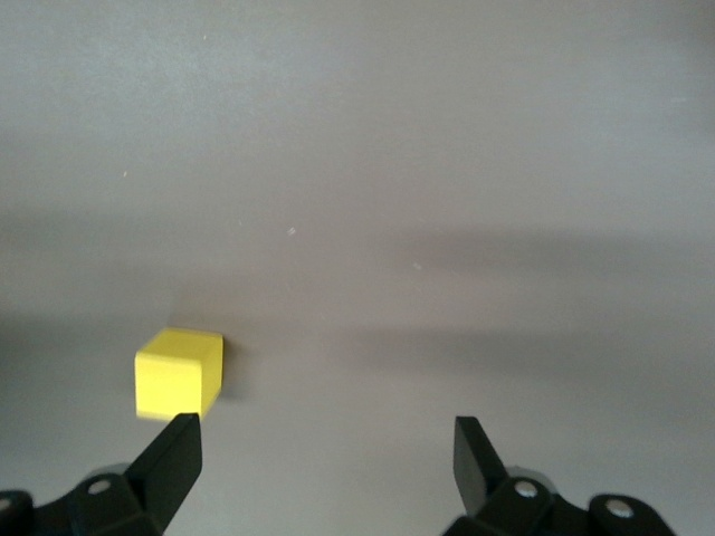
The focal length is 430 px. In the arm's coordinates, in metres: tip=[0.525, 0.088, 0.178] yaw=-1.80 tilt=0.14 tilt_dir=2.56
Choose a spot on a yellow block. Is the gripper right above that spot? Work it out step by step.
Yellow block: pixel (180, 363)
Going straight down, the gripper lands at: (354, 290)
Offset right in the picture ≈ -0.124 m
Offset up in the picture ≈ -0.041 m
Picture right, in the arm's axes = (cos(yaw), sin(yaw)) = (cos(-1.80), sin(-1.80)) = (-0.227, -0.974)
Picture up, in the arm's axes = (-sin(yaw), cos(yaw)) = (0.974, -0.227)
Move = offset right × picture right + offset up × picture up = -0.124 × (-0.227, -0.974) + (-0.041) × (0.974, -0.227) = (-0.012, 0.130) m
Goal = tip + move = (0.525, 0.088) + (-0.012, 0.130) = (0.513, 0.218) m
Length of the move = √((-0.012)² + 0.130²) = 0.131 m
Lined up (within 0.02 m)? 0.131 ≥ 0.02, so no
